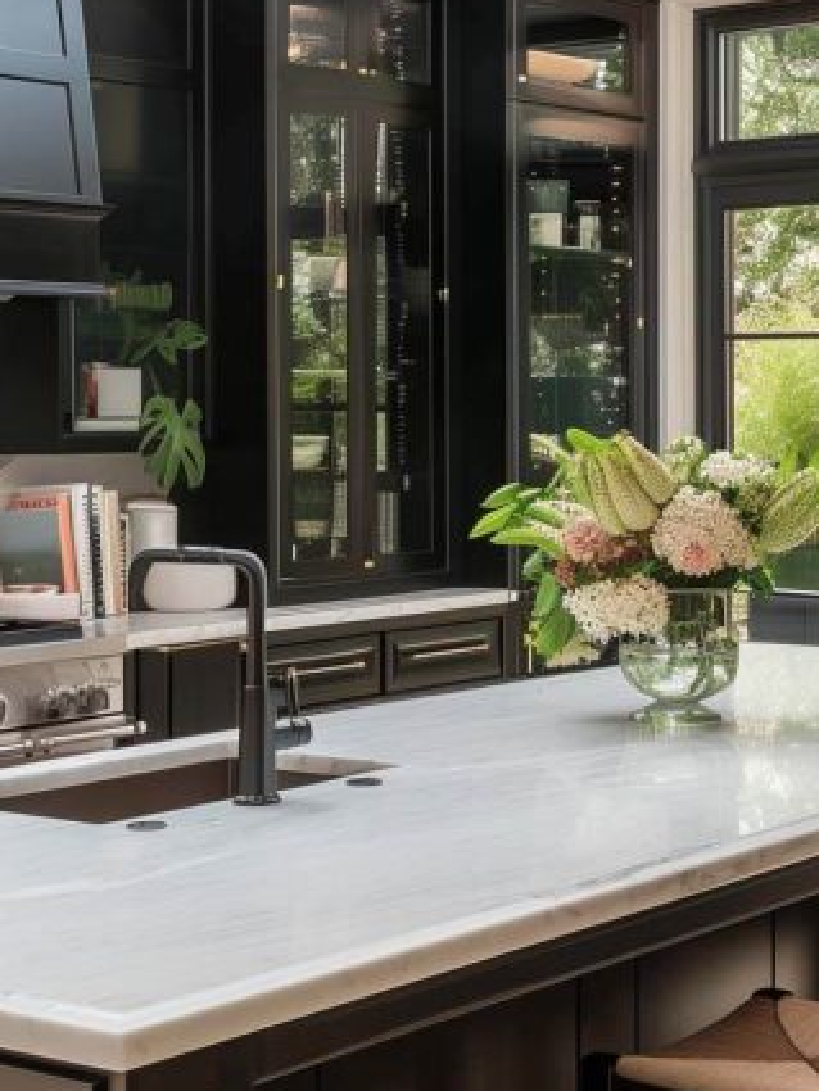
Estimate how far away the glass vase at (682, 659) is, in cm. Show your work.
Endpoints: (685, 589), (685, 725)
Actual size: about 21.0 cm
Size in the image = 725 - 589 = 136 px
Focal length: about 2230 px
Distance = focal length * actual size / size in the image = 2230 * 21.0 / 136 = 344.3 cm
